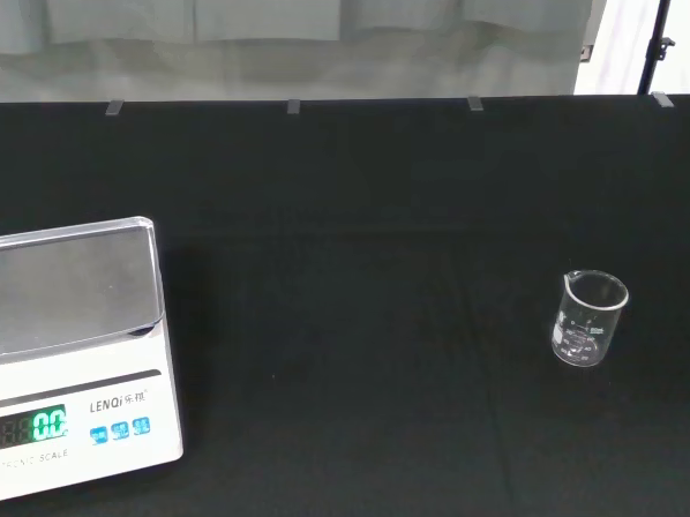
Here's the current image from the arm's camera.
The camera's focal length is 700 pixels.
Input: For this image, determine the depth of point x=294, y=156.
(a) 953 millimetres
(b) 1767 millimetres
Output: a
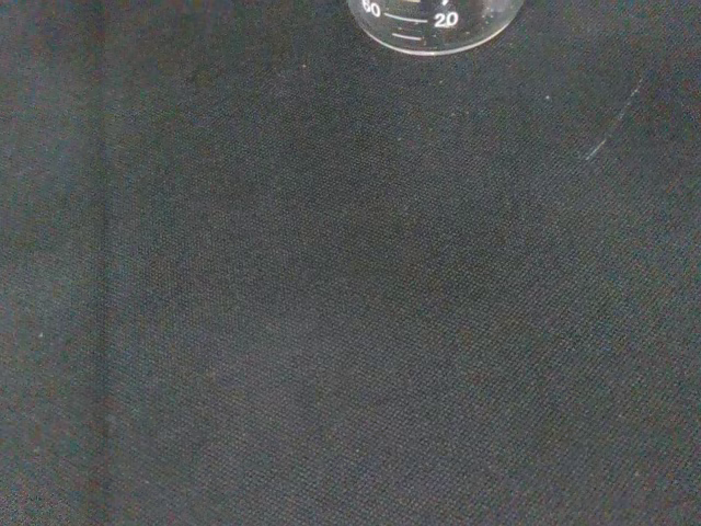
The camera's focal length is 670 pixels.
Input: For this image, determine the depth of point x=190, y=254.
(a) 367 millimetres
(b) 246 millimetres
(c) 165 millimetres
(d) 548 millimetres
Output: c
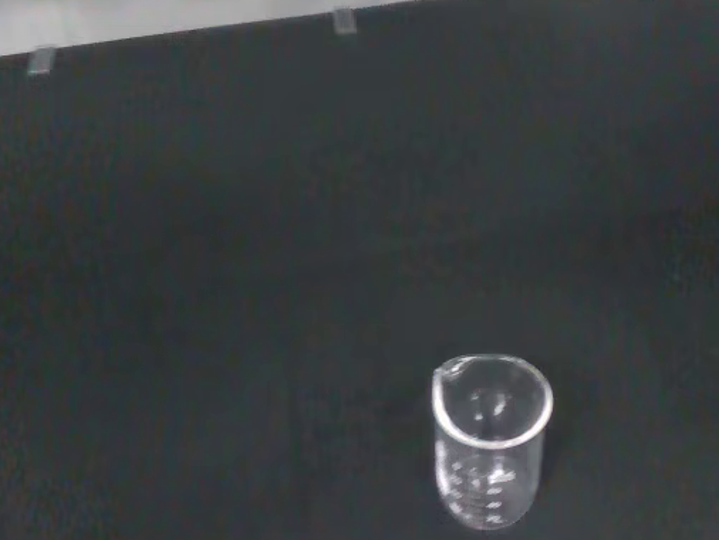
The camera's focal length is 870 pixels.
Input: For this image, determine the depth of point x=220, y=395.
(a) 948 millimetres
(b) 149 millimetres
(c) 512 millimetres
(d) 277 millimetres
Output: c
